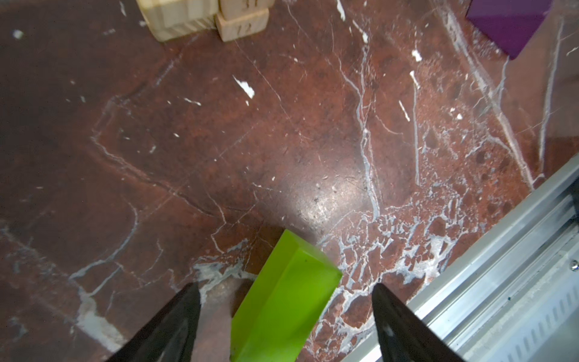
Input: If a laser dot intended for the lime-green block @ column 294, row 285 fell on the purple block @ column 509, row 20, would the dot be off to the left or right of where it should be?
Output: Right.
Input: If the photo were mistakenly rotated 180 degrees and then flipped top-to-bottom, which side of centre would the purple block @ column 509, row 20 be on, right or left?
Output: Left.
